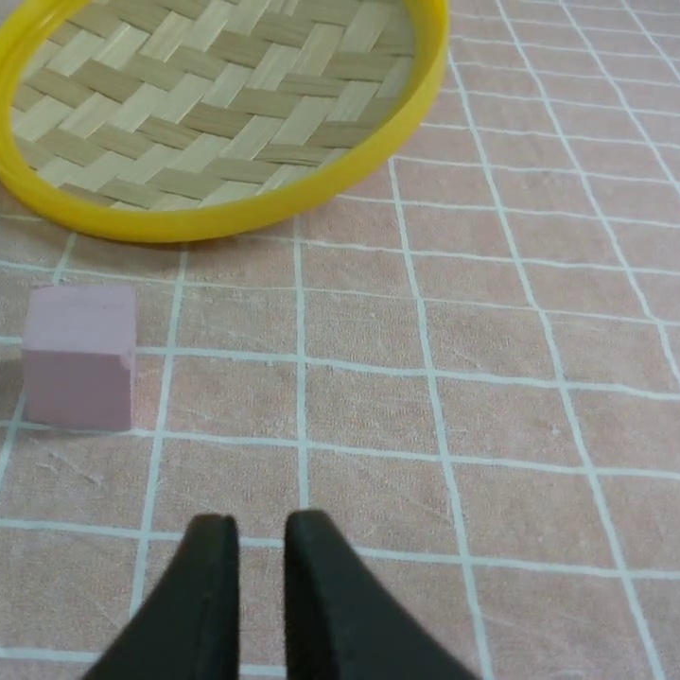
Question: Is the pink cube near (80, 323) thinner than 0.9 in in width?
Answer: no

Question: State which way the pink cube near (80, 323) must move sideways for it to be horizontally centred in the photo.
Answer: right

